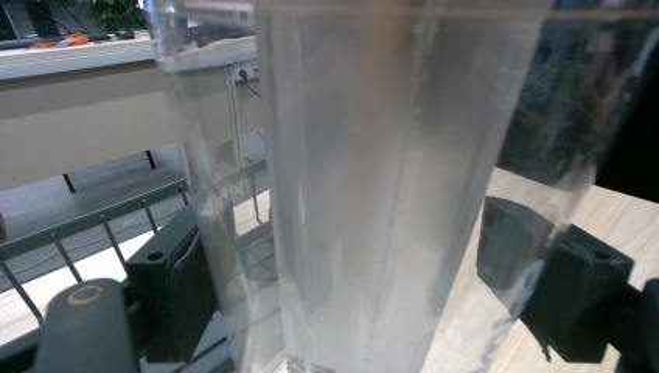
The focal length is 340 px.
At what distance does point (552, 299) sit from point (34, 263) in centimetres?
178.5

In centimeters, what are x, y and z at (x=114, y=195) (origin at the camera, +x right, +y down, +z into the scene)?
(-117.9, 4.5, 183.5)

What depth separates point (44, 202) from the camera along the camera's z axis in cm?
179.2

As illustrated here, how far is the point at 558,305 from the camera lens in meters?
0.072

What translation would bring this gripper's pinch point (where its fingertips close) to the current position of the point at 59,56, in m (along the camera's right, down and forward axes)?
(-0.976, -0.474, 1.085)

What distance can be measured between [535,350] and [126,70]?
157.5 centimetres

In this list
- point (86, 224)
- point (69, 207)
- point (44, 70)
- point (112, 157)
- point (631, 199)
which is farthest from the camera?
point (69, 207)

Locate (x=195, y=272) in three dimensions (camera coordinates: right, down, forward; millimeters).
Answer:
(-30, 19, 75)

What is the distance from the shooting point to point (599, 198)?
0.401 m

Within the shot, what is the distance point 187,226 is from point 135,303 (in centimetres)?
2.0

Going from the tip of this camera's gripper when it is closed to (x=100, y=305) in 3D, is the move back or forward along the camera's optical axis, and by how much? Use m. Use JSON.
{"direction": "back", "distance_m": 0.056}

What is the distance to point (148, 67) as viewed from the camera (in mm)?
1386

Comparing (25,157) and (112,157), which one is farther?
(112,157)

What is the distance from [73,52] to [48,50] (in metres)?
0.072

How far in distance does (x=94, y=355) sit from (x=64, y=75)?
61.91 inches

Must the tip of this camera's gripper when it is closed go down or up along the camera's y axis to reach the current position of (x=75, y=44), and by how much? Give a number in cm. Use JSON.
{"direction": "up", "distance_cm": 55.8}

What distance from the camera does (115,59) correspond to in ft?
4.295

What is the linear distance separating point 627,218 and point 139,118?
1.583 metres

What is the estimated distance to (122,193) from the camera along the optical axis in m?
1.855

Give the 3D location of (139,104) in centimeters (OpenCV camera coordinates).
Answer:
(-79.9, -34.4, 140.6)

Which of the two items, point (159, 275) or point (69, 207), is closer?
point (159, 275)

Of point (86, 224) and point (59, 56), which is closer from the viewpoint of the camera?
point (86, 224)

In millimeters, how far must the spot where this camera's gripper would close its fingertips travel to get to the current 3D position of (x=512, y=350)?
201

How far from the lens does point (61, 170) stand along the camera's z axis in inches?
51.85

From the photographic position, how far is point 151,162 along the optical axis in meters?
2.115

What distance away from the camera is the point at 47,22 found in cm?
175.1

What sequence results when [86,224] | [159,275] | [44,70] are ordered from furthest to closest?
[44,70] > [86,224] > [159,275]
